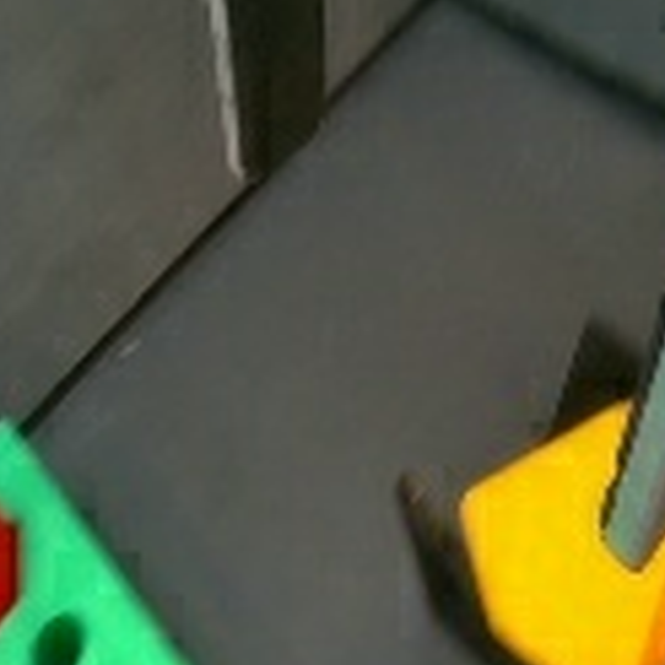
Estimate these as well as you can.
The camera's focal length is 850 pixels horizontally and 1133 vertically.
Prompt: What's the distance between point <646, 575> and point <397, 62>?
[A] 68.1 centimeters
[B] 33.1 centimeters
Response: [B]

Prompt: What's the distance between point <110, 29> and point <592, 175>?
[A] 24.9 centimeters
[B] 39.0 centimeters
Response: [A]

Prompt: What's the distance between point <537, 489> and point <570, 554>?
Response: 1.7 centimeters

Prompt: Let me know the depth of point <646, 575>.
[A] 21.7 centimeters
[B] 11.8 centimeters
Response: [A]

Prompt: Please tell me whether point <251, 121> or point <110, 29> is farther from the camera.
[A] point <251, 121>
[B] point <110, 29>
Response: [B]

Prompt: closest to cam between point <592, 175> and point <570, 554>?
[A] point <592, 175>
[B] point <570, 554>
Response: [B]

